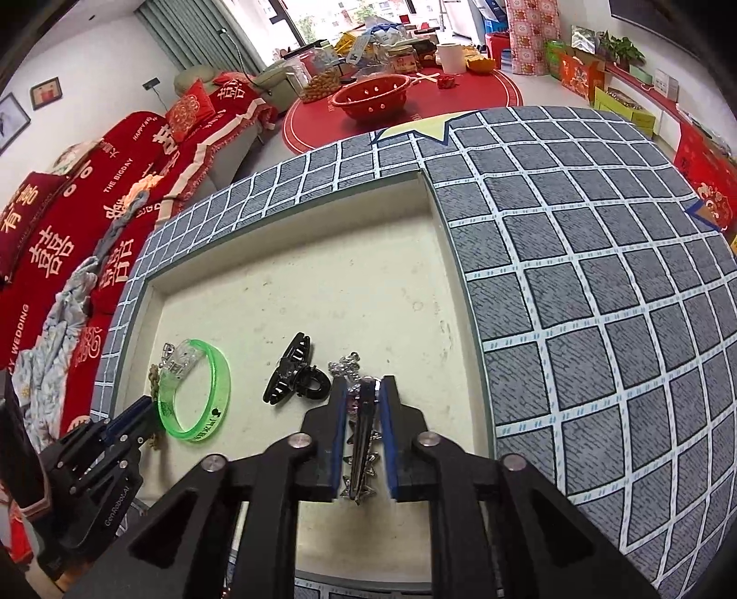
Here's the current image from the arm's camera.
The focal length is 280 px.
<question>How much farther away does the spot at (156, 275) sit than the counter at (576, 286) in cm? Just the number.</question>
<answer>11.0</answer>
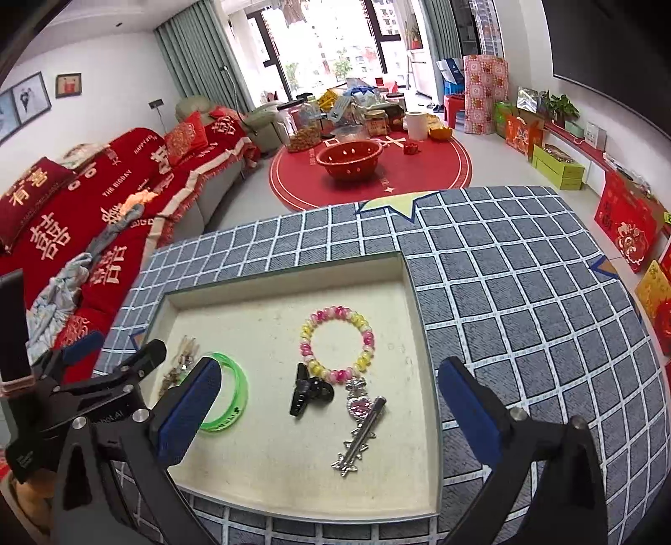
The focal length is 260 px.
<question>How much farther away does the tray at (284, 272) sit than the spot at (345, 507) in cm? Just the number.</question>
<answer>12.0</answer>
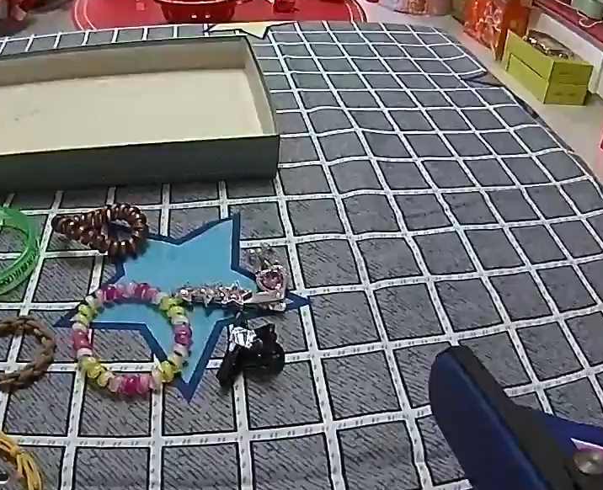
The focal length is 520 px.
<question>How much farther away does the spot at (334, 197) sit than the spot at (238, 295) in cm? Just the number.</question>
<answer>8.1</answer>
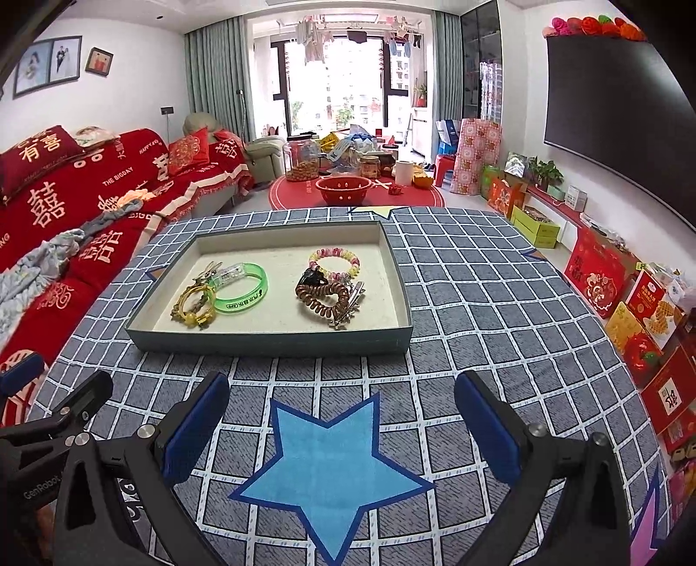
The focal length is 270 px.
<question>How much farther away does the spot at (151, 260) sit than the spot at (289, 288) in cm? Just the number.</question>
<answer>9.4</answer>
